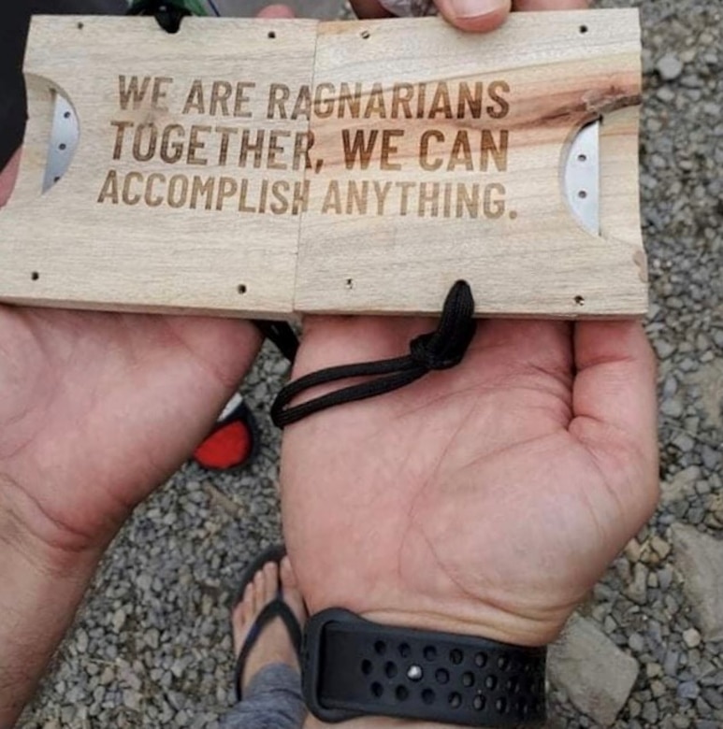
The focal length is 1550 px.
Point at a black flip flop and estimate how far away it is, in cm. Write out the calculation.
Location: (265, 613)
Edges: (240, 699), (276, 544)
Size in the image = sqrt((276 - 240)**2 + (699 - 544)**2) = 159 px
Actual size ~ 18.0 cm
Distance = focal length * actual size / size in the image = 1550 * 18.0 / 159 = 175.5 cm
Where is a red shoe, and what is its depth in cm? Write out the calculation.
Location: (230, 439)
Edges: (212, 469), (248, 408)
Size in the image = sqrt((248 - 212)**2 + (469 - 408)**2) = 71 px
Actual size ~ 8.0 cm
Distance = focal length * actual size / size in the image = 1550 * 8.0 / 71 = 174.6 cm
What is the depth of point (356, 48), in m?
1.27
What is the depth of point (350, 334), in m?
1.25
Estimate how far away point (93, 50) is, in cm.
129.3
